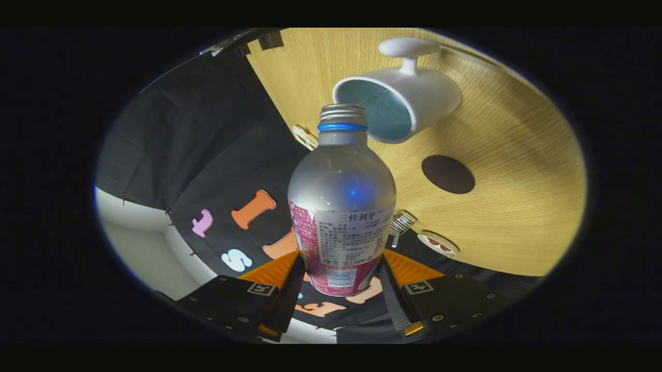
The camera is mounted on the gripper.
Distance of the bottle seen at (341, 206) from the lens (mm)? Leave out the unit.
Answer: 78
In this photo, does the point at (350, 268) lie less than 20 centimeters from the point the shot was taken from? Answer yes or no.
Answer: yes
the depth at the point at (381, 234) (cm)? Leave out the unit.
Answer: 9.5
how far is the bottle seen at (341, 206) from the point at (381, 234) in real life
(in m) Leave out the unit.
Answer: 0.037
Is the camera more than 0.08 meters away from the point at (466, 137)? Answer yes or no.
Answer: yes
